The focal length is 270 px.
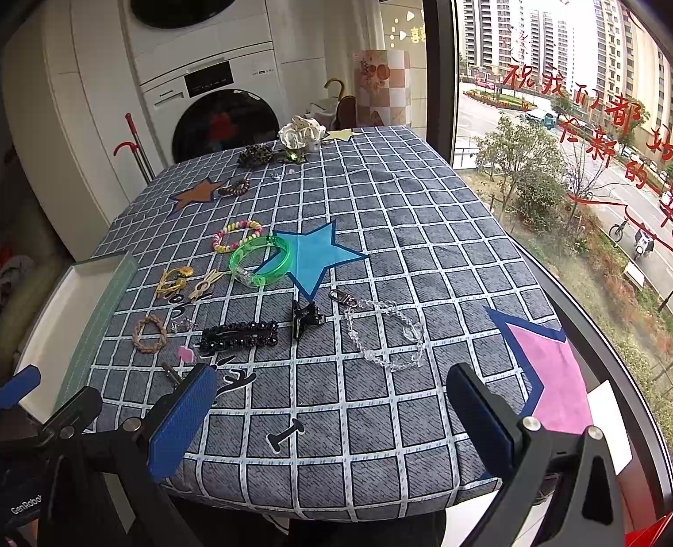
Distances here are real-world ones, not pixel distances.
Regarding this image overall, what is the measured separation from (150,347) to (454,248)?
0.37 metres

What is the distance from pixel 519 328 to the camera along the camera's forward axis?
21.8 centimetres

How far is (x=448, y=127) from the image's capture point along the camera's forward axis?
2.929 feet

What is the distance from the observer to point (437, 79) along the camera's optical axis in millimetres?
758

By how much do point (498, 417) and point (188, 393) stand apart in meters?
0.10

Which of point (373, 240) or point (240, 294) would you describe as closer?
point (240, 294)

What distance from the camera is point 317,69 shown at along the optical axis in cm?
104.9

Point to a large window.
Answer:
(581, 163)

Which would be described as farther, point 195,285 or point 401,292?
point 195,285

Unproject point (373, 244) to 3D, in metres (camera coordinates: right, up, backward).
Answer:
(0.044, 0.034, -0.323)

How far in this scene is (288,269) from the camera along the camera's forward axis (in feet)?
1.01

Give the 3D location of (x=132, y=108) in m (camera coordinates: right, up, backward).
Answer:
(-0.860, 0.728, -0.756)

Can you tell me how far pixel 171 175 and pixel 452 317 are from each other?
0.79 metres

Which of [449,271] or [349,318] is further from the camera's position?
[449,271]

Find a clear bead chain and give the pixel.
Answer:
(389, 336)

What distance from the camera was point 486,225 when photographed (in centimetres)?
32.9

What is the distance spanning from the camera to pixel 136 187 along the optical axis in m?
1.00

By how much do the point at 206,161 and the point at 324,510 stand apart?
79.6 centimetres

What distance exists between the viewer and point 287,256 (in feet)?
1.03
